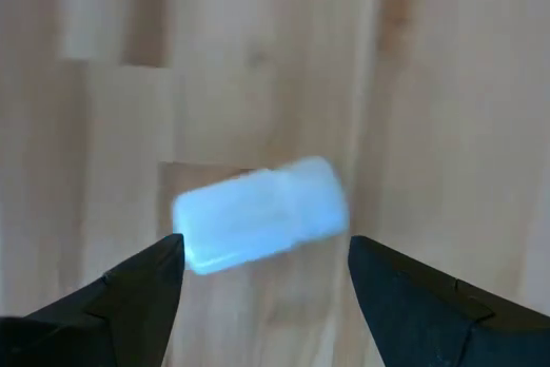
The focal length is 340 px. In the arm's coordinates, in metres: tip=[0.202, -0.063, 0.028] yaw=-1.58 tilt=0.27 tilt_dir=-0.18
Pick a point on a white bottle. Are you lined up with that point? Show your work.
White bottle: at (246, 217)
Where the gripper would land: (263, 231)
Gap right in the picture: about -0.007 m
Gap up in the picture: about 0.006 m
Picture right, in the arm's axes = (cos(yaw), sin(yaw)) = (cos(-1.58), sin(-1.58)) = (-0.009, -1.000)
Picture up, in the arm's axes = (-sin(yaw), cos(yaw)) = (1.000, -0.009)
Move = gap right * picture right + gap up * picture up = -0.007 * (-0.009, -1.000) + 0.006 * (1.000, -0.009) = (0.006, 0.007) m
Target = tip + move = (0.202, -0.063) + (0.006, 0.007) = (0.208, -0.056) m
Length of the move = sqrt(0.006^2 + 0.007^2) = 0.009 m
Lined up (within 0.02 m)? 0.009 < 0.02, so yes
